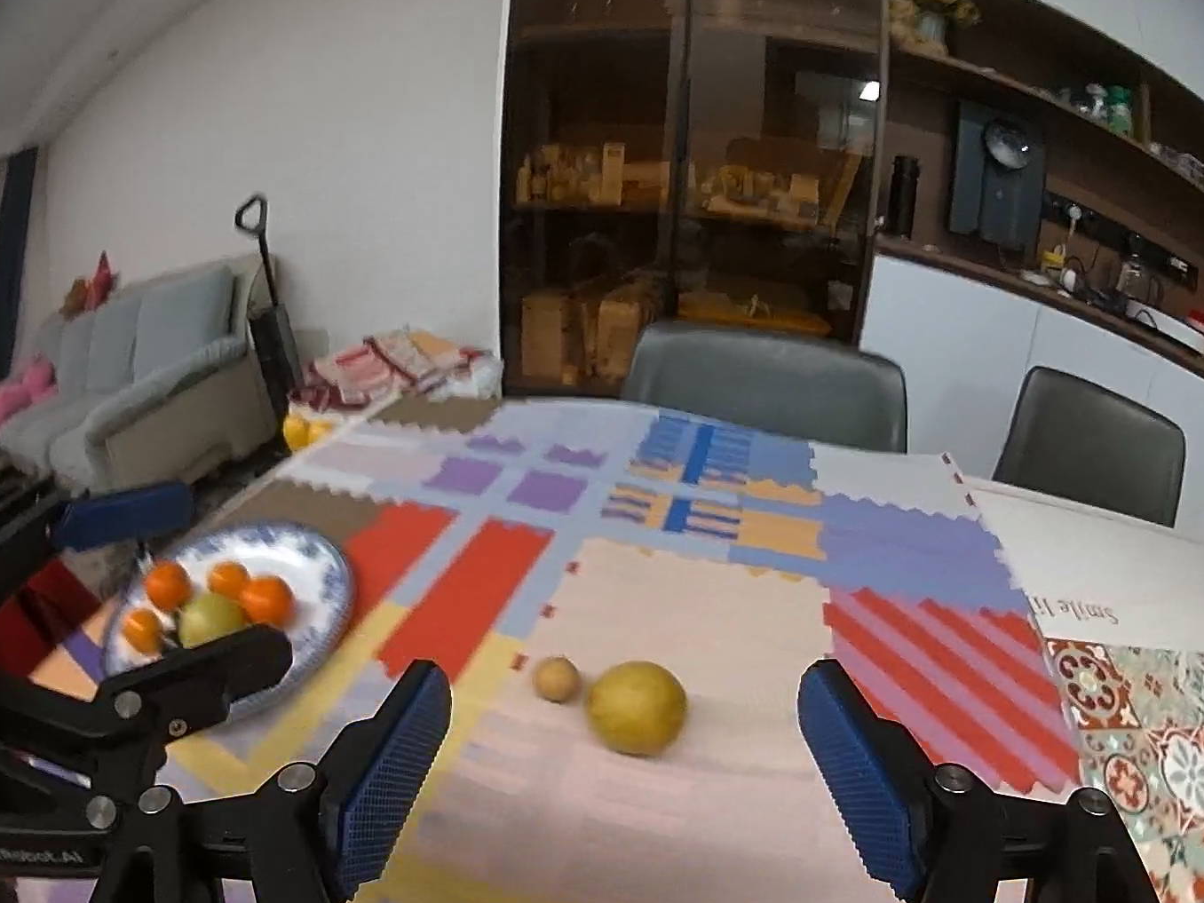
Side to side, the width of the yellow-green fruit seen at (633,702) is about 4.8 cm.
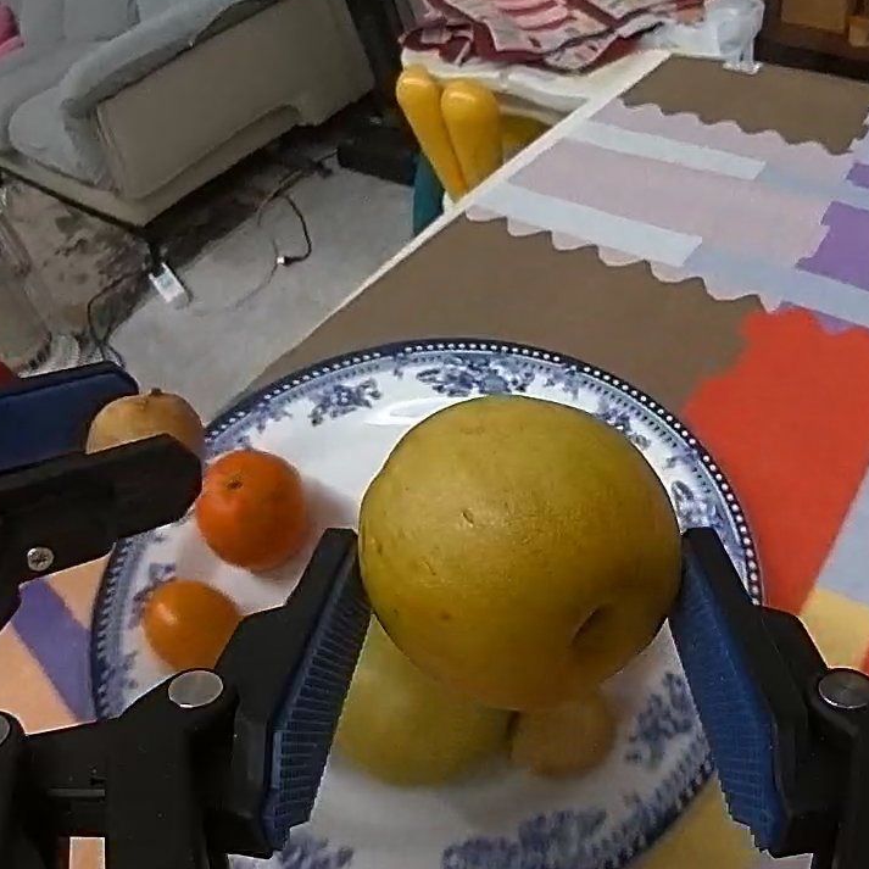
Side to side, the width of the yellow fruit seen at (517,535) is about 4.8 cm.
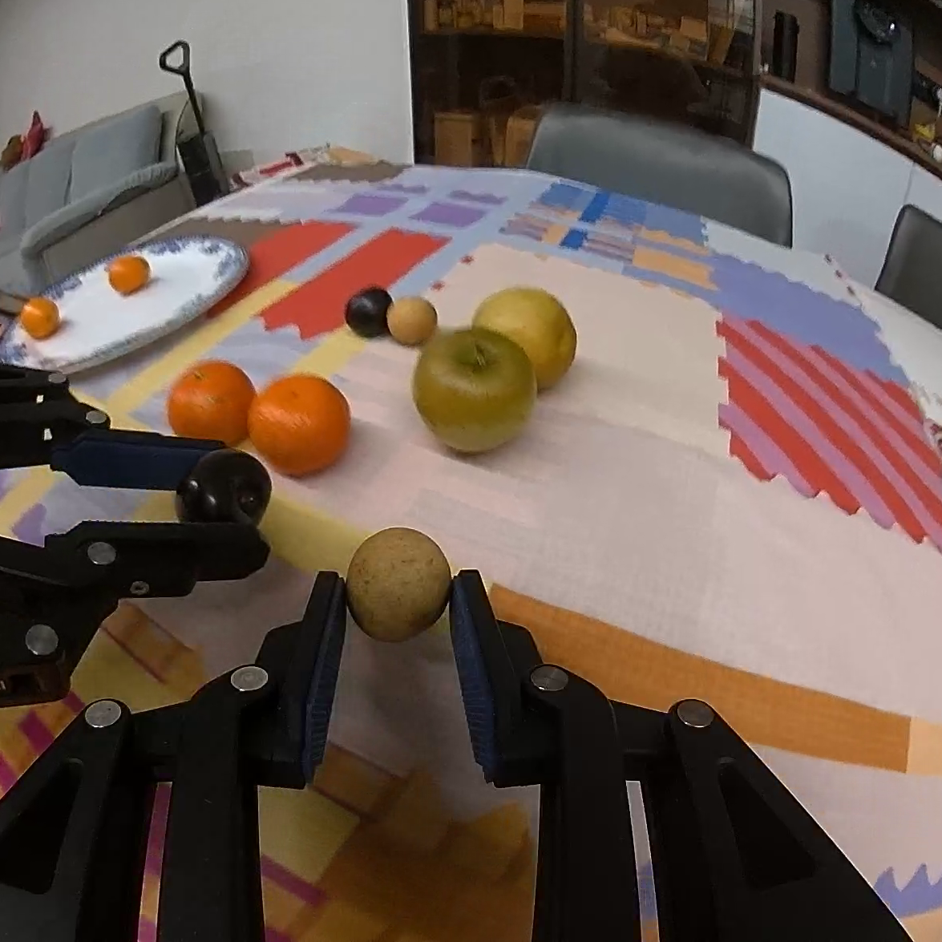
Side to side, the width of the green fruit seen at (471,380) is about 4.6 cm.
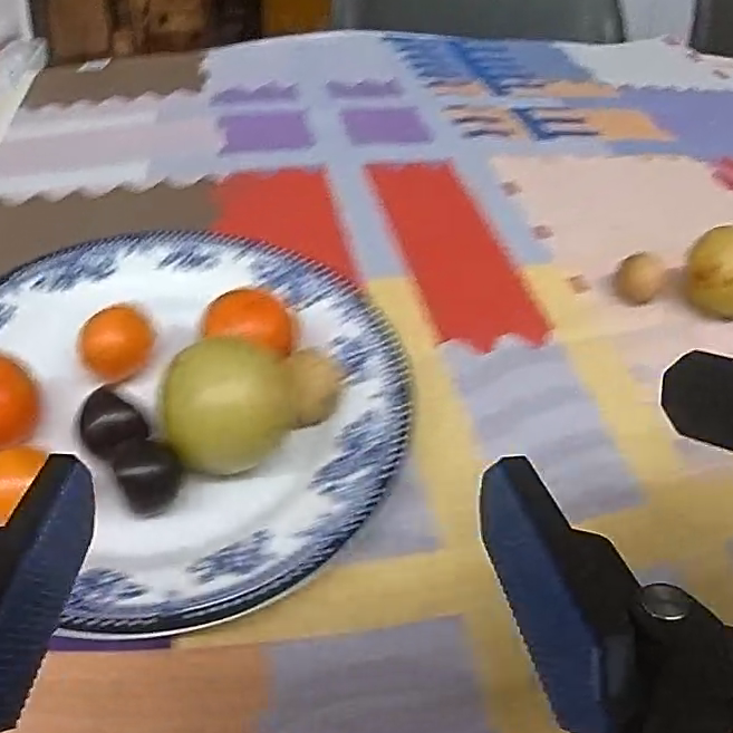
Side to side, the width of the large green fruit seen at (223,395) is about 4.6 cm.
